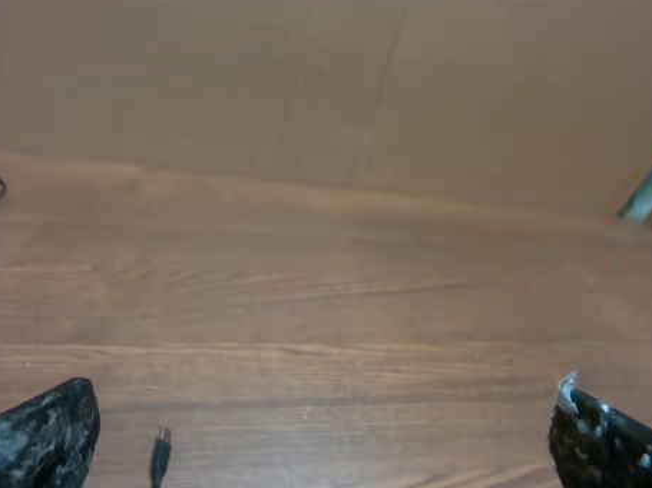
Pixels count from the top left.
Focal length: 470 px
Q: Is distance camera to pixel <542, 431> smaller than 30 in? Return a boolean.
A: True
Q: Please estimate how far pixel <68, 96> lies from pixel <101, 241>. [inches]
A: That's roughly 9.4 in.
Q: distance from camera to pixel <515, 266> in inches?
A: I'd say 31.1 in.
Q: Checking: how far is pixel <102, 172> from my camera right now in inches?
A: I'd estimate 28.0 in.
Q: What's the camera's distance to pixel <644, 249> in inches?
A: 38.1 in, roughly.
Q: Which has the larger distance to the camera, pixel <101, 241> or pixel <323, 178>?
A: Pixel <323, 178> is further away.
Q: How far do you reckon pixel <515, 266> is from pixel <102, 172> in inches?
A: About 27.0 in, straight-line.
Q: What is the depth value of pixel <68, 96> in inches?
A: Its depth is about 26.4 in.
